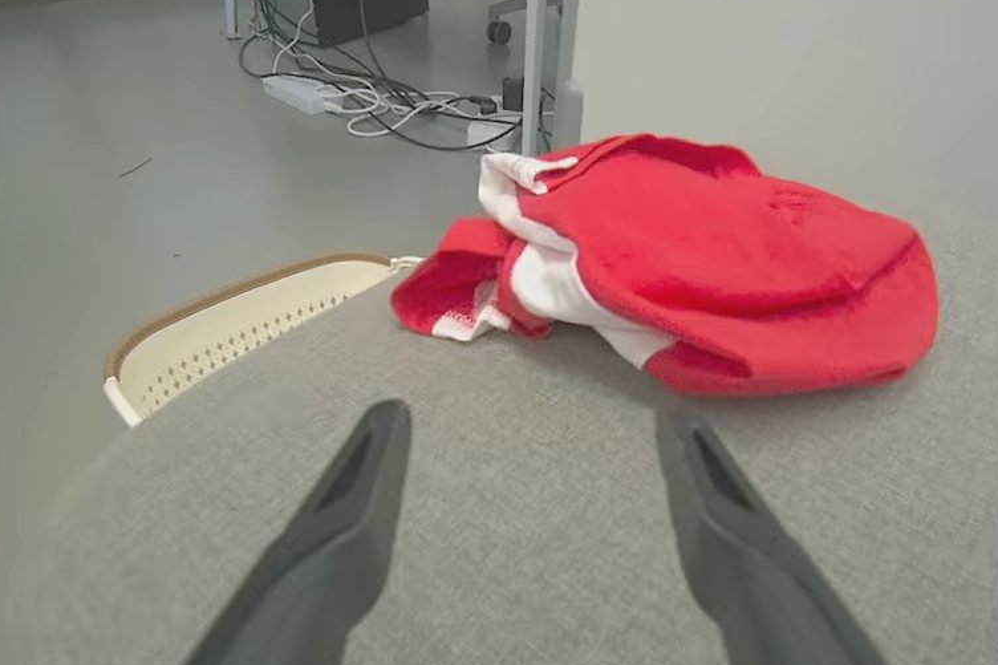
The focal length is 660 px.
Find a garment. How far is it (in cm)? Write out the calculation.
Pixel: (743, 280)
Opposite edges: (481, 219), (935, 320)
Size in the image = √((935 - 481)² + (320 - 219)²) = 465 px
True size ≈ 18.2 cm
Distance = focal length · true size / size in the image = 660 · 18.2 / 465 = 25.8 cm
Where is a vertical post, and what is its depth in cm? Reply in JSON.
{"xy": [531, 134], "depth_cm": 102.9}
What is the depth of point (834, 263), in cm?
24.7
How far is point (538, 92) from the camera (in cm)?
100.1
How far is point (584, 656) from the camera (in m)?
0.171
